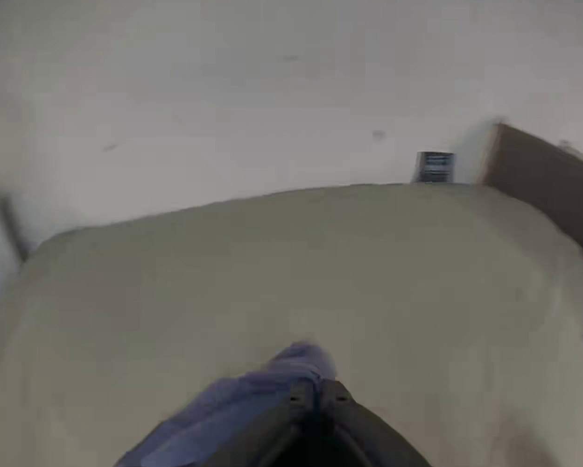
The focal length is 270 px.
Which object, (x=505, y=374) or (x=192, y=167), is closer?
(x=505, y=374)

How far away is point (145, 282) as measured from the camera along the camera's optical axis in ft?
1.85

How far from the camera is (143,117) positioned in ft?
2.50

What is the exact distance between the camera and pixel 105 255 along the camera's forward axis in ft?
2.26

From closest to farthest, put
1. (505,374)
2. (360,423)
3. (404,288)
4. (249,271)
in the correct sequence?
(360,423) → (505,374) → (404,288) → (249,271)

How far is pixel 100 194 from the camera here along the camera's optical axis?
0.84m

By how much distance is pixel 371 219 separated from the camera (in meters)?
0.76

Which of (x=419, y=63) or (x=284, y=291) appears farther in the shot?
(x=419, y=63)

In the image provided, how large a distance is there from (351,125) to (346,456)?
994 mm

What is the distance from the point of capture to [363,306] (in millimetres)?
465

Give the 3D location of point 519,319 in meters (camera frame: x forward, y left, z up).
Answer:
(0.389, -0.471, -0.164)

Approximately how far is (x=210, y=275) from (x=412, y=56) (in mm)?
1008

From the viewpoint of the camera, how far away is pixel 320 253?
62.0 centimetres

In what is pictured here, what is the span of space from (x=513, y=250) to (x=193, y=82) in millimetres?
1099

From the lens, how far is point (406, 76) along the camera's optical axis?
837 millimetres

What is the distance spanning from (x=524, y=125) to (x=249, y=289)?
157.9 cm

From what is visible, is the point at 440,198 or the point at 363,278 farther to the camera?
the point at 440,198

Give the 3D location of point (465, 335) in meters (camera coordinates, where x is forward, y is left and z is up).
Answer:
(0.382, -0.314, -0.177)

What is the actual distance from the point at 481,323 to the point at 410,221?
0.40m

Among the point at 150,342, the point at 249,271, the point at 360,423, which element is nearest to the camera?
the point at 360,423

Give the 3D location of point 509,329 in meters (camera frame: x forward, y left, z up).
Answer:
(0.375, -0.425, -0.175)

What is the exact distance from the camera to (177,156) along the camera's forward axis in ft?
2.81

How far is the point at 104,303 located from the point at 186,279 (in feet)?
0.69
